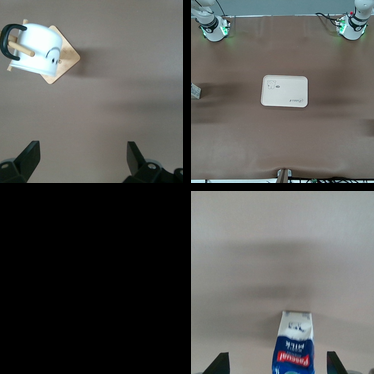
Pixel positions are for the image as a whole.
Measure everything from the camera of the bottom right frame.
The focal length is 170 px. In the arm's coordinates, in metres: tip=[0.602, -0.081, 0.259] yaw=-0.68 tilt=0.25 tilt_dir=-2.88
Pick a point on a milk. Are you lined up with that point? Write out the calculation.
Milk: pixel (294, 360)
Where the gripper would land: (299, 285)
Gap right in the picture ~ 0.006 m, ignoring height (the point only appears left of the landing spot because of the viewpoint)
Gap up in the picture ~ -0.082 m
Picture right, in the arm's axes = (cos(yaw), sin(yaw)) = (cos(-0.68), sin(-0.68)) = (0.778, -0.629)
Picture up, in the arm's axes = (-sin(yaw), cos(yaw)) = (0.629, 0.778)
Move = gap right * picture right + gap up * picture up = 0.006 * (0.778, -0.629) + (-0.082) * (0.629, 0.778) = (-0.047, -0.068) m
Target = tip + move = (0.602, -0.081) + (-0.047, -0.068) = (0.555, -0.149) m
Length of the move = sqrt((-0.047)**2 + (-0.068)**2) = 0.083 m
Lined up (within 0.02 m)? 0.083 >= 0.02, so no
